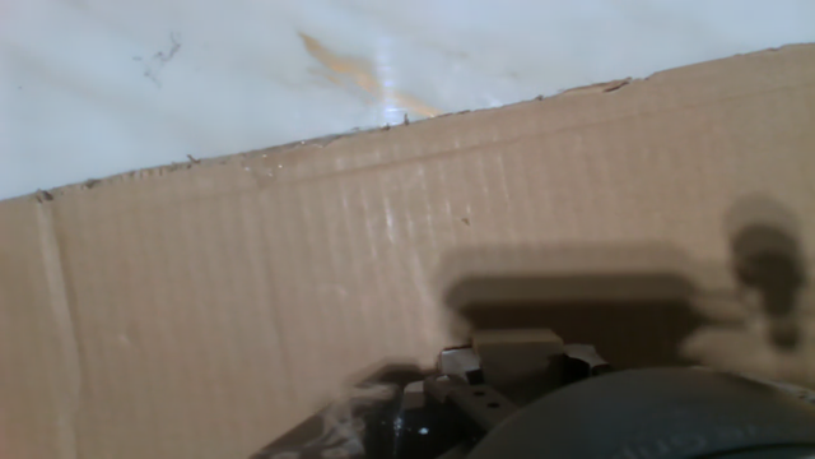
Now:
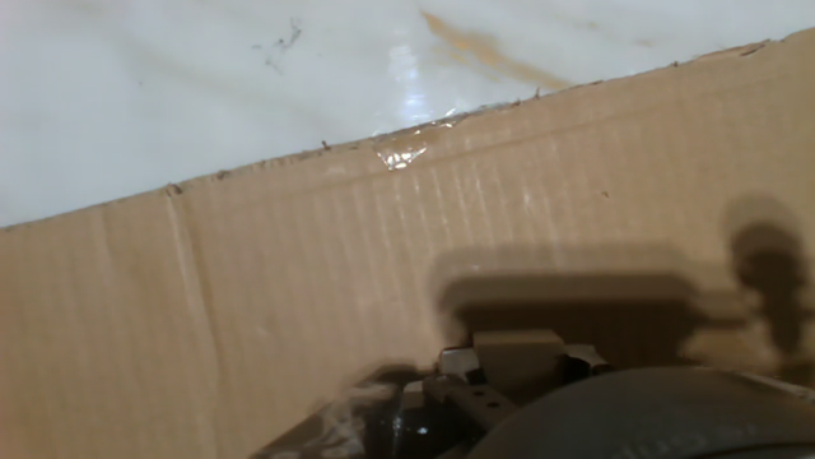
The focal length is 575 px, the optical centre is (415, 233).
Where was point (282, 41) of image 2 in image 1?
[161, 54]
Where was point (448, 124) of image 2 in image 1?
[318, 144]
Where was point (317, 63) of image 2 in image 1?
[194, 77]
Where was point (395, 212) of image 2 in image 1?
[262, 228]
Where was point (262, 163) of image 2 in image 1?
[132, 173]
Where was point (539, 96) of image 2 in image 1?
[408, 122]
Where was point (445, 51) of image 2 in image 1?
[320, 72]
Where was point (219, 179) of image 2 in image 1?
[88, 187]
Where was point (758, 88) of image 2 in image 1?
[619, 125]
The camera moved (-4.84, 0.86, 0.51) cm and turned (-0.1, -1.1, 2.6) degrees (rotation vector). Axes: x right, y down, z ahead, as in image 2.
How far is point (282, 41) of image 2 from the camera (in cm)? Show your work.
Match in image 1: (161, 54)
Lens distortion: small
With the camera's turn undone = (161, 54) rotated by (0.1, 1.1, -2.6) degrees = (166, 66)
Shift in x = 166 - 282 = -116 px
Pixels from centre = 166 - 415 = -249 px
Depth = (focal length * move right - pixels from centre * move ahead) / shift = (575 * (-4.84) - (-249) * 0.51) / (-116) = (-2783 - (-126.99)) / (-116) = -2656.01 / (-116) = 22.9 cm
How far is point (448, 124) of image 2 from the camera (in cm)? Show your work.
Match in image 1: (318, 144)
Lens distortion: small
With the camera's turn undone = (318, 144) rotated by (0.1, 1.1, -2.6) degrees = (325, 147)
Shift in x = 325 - 448 = -123 px
Pixels from centre = 325 - 415 = -90 px
Depth = (focal length * move right - pixels from centre * move ahead) / shift = (575 * (-4.84) - (-90) * 0.51) / (-123) = (-2783 - (-45.9)) / (-123) = -2737.1 / (-123) = 22.3 cm
